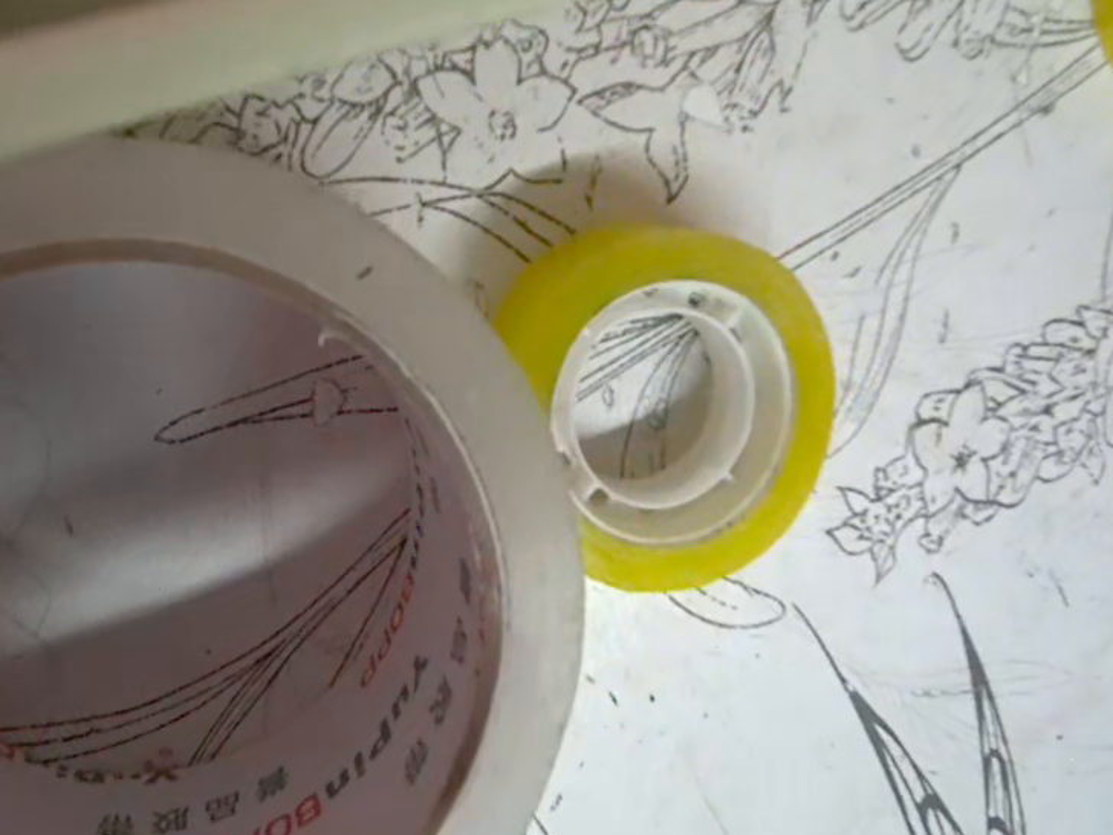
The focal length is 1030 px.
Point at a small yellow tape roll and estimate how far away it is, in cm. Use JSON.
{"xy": [623, 274], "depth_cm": 14.1}
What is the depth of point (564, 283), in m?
0.141
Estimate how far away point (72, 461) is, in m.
0.146
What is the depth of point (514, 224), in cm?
15.2
